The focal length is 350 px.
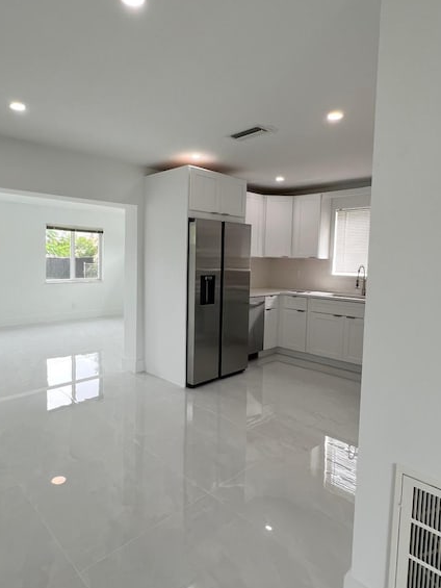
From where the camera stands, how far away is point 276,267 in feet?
20.7

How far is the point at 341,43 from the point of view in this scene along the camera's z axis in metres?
1.87

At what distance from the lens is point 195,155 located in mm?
3925

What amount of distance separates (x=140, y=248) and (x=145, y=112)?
197cm

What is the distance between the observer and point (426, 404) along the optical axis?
1.35m

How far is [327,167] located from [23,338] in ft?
18.2

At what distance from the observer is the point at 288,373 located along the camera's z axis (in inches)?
191

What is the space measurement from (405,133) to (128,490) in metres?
2.40

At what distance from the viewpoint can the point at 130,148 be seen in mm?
3592

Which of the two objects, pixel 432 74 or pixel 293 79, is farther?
pixel 293 79

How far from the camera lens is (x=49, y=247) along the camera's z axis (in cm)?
734

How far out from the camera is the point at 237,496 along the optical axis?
227 centimetres

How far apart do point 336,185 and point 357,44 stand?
152 inches

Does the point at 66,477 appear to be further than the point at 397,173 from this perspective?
Yes

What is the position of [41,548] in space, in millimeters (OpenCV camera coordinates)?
(-913, 1282, 1754)

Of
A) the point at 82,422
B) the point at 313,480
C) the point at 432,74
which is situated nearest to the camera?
the point at 432,74

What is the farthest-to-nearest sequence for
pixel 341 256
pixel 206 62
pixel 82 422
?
pixel 341 256 → pixel 82 422 → pixel 206 62

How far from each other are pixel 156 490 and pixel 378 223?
2.01 metres

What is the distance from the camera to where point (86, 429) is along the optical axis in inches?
118

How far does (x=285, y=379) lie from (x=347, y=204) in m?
2.60

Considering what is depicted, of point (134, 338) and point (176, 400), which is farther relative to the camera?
point (134, 338)

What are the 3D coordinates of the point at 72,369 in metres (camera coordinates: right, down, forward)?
(-1.99, 1.00, 4.57)

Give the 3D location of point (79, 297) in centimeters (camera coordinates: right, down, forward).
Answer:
(-325, 6, 782)
